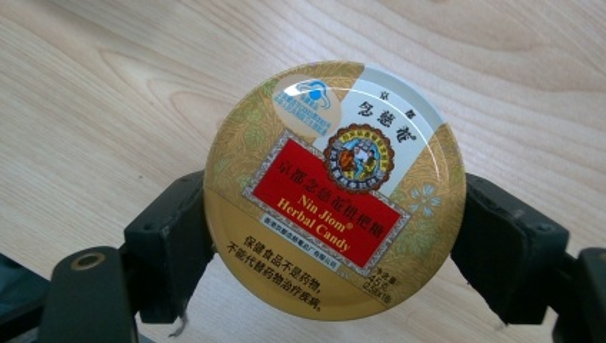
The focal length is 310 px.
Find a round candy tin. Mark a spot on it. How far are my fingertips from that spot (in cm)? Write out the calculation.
Where the fingertips would meet: pixel (327, 189), depth ≈ 11.2 cm
Round candy tin: pixel (335, 175), depth ≈ 7.7 cm
Ahead = object depth - fingertip depth = 7.7 - 11.2 = -3.5 cm
Right of the fingertips ≈ -0.1 cm
Down from the fingertips ≈ -0.6 cm
Straight-line distance = √(ahead² + right² + down²) = √((-3.5)² + (-0.1)² + (-0.6)²) = 3.6 cm
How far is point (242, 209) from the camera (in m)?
0.080
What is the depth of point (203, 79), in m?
0.168
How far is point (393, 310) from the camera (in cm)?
17.5
